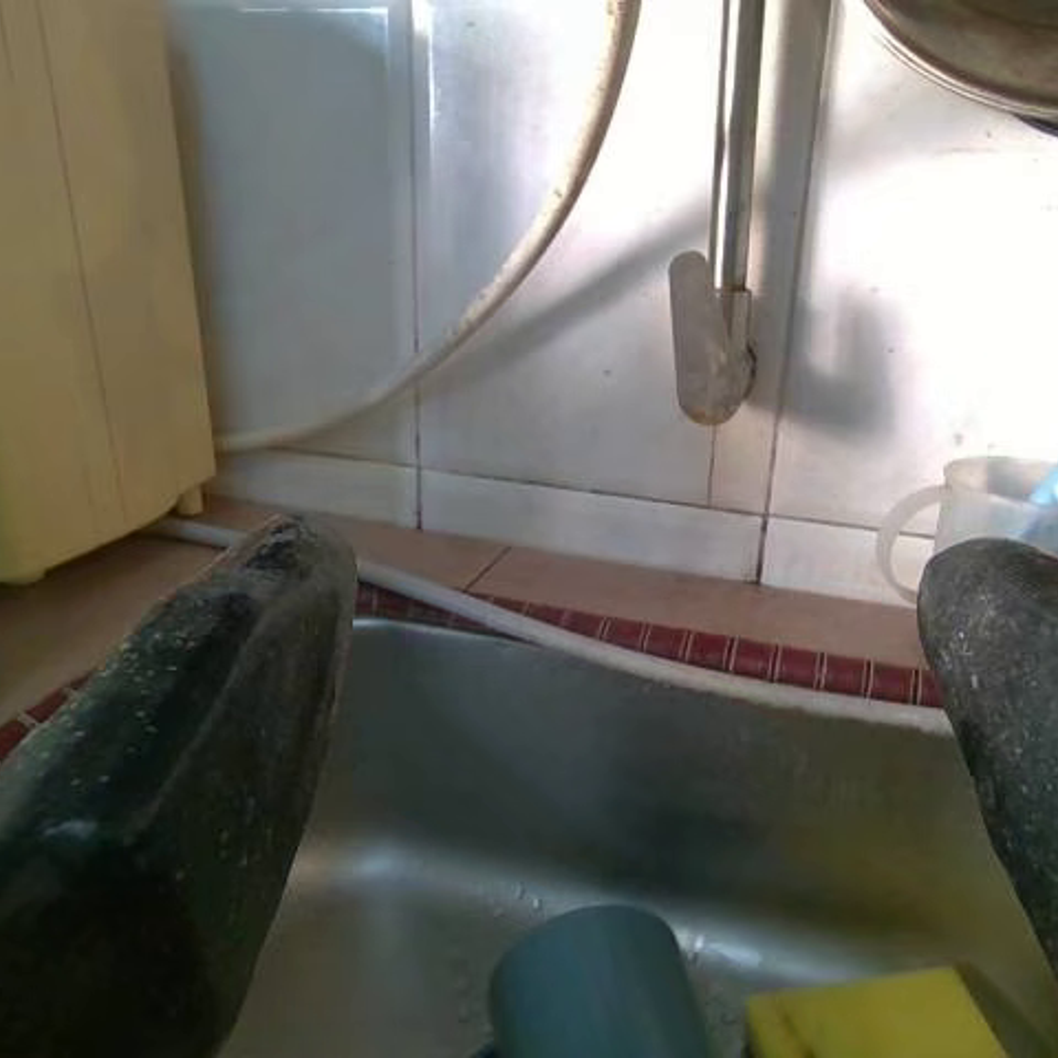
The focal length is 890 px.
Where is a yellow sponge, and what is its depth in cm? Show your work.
Position in the image: (876, 1015)
Endpoints: (748, 1012), (981, 1012)
Span in pixels = 981 - 748 = 233 px
Physical span ≈ 9.4 cm
Depth = focal length · physical span / span in pixels = 890 · 9.4 / 233 = 35.9 cm
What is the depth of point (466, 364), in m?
0.46
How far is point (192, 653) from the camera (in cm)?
6.7
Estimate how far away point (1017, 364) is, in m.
0.39
